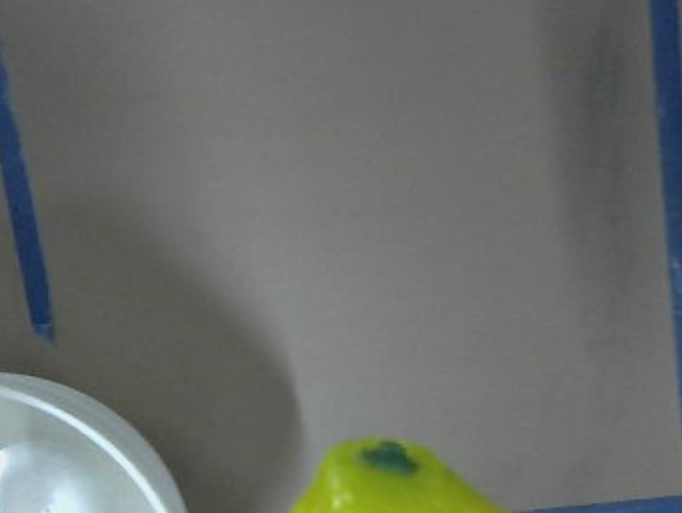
### i need the depth for the point at 557,85
(Unit: millimeters) Reply in plain English.
The point at 557,85 sits about 326 millimeters away.

### Distance of the point at 499,427 from the lens in millimeters? Reply in plain English.
I'd estimate 345 millimeters.

### Tell me if the point at 35,436 is nearer to the camera than 300 millimeters.
No

### Tell me the distance between the point at 557,85 and the point at 35,436. (Unit: millimeters) Reply in plain English.
That's roughly 242 millimeters.

### From the point at 453,182, how far is the point at 499,427 in millimeters? Reply in plain English.
About 96 millimeters apart.

